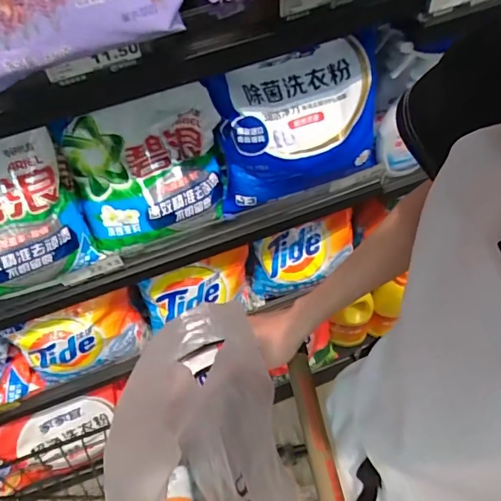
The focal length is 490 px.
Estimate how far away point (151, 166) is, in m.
0.618
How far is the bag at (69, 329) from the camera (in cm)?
88.4
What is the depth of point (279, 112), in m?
0.622
